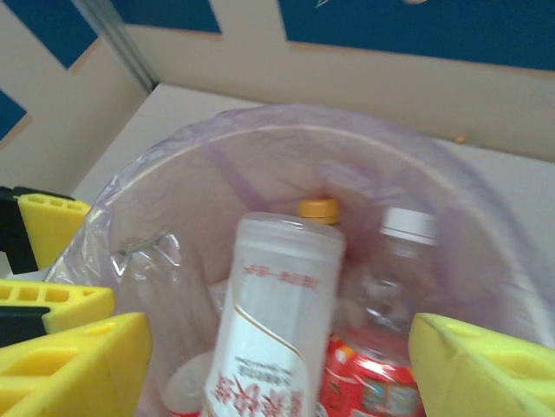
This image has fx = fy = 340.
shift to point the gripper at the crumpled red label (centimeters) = 4.8 right / 9.3 down
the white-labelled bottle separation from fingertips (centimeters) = 9.2
